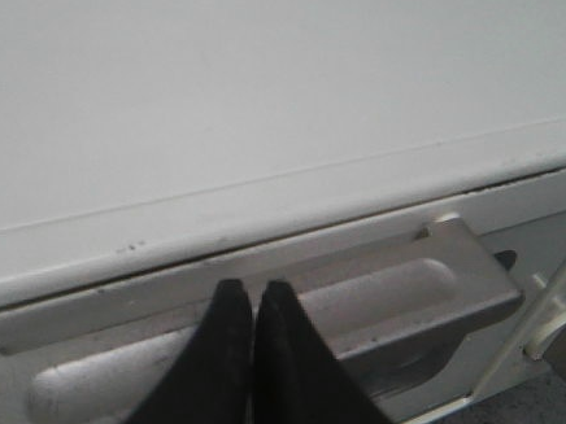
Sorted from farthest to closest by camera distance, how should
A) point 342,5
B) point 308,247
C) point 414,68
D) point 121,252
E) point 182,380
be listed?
point 342,5, point 414,68, point 308,247, point 121,252, point 182,380

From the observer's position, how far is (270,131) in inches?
6.20

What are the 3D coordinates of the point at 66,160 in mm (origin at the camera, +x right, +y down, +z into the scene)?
(-47, -11, 137)

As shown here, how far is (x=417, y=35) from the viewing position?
0.207 m

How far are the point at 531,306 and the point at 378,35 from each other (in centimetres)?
13.9

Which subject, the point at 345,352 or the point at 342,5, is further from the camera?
the point at 342,5

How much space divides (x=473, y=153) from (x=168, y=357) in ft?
0.308

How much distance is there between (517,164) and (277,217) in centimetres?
7.2

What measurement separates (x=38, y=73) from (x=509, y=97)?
0.132m

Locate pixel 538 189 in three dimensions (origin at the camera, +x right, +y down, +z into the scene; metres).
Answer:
(0.073, -0.007, 0.187)

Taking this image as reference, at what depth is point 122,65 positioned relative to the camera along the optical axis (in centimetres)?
16.6

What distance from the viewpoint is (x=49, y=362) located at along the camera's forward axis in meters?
0.120

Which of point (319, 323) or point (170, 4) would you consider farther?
point (170, 4)

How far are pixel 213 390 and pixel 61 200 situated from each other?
0.215ft

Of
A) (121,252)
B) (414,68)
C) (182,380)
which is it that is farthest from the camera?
(414,68)

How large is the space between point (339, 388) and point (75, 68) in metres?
0.116

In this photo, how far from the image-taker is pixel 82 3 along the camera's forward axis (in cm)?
18.5

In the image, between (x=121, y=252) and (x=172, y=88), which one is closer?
(x=121, y=252)

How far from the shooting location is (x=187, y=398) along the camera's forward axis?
0.256 ft

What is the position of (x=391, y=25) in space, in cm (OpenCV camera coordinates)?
(3.6, -6.2, 20.9)

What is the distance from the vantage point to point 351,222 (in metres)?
0.156

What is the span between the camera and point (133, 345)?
125 millimetres

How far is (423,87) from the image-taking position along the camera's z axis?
0.185 metres
